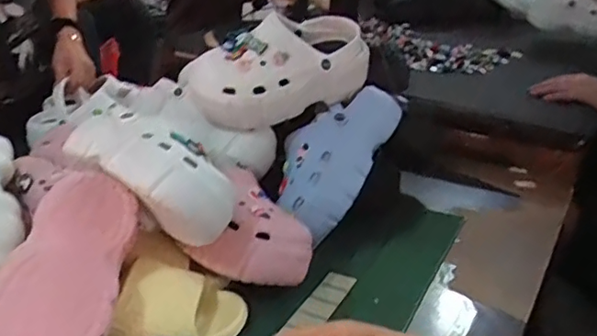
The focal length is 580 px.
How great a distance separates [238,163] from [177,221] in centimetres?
18.2

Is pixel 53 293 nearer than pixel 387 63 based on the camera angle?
Yes

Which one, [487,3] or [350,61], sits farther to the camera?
[487,3]

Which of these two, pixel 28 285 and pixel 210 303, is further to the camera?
pixel 210 303

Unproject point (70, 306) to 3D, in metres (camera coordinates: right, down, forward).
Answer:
(-0.213, 0.129, 0.541)

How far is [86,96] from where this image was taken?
1151mm

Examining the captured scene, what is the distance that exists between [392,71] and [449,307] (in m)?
0.529

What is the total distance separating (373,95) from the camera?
0.855m

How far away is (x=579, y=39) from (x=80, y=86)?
4.531 ft

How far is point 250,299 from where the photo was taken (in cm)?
68.8

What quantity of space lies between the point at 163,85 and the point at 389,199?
0.453m

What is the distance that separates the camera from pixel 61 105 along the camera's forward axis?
3.541ft

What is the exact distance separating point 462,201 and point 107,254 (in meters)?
0.718

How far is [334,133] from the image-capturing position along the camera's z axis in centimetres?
80.4

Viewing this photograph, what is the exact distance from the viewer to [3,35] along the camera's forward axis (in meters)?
1.053

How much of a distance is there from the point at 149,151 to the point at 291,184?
228mm

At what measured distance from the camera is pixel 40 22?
117.3 cm

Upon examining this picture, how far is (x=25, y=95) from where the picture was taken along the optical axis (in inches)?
45.99

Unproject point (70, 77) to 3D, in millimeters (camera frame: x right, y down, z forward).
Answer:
(-445, -176, 1133)

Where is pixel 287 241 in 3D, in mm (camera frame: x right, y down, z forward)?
(-13, 90, 707)

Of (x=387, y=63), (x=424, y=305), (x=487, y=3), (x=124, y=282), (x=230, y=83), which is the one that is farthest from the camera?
(x=487, y=3)

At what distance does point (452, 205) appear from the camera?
3.640 feet

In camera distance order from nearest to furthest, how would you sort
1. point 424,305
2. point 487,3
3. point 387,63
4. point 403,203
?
point 424,305 < point 403,203 < point 387,63 < point 487,3
